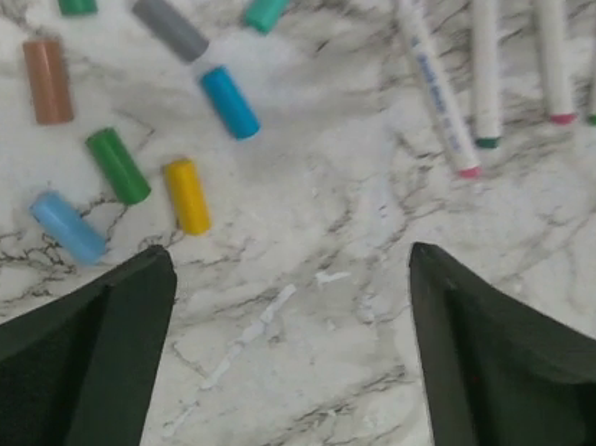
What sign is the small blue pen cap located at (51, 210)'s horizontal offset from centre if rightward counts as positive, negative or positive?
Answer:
Negative.
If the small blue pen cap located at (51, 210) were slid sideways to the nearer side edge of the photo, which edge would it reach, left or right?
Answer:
Left.
